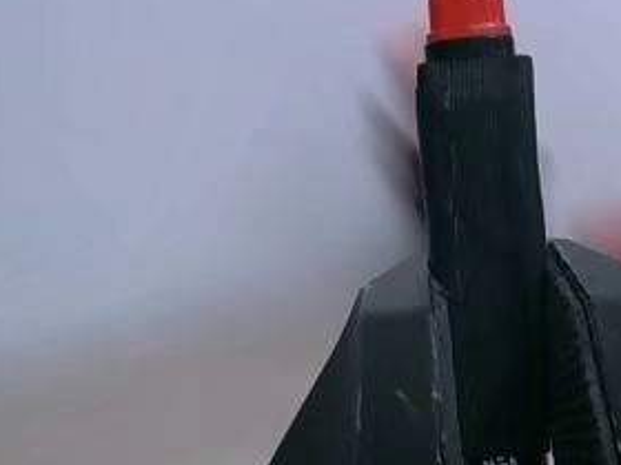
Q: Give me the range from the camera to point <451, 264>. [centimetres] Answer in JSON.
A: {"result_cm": 9.3}
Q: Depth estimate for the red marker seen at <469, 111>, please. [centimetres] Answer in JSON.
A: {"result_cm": 9.4}
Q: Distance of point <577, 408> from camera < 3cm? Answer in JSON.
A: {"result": false}
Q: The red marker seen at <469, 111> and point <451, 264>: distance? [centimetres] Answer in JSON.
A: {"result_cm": 1.7}
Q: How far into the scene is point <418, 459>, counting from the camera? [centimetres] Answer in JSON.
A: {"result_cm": 6.4}
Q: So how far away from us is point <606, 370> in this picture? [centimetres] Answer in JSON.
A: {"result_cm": 7.0}
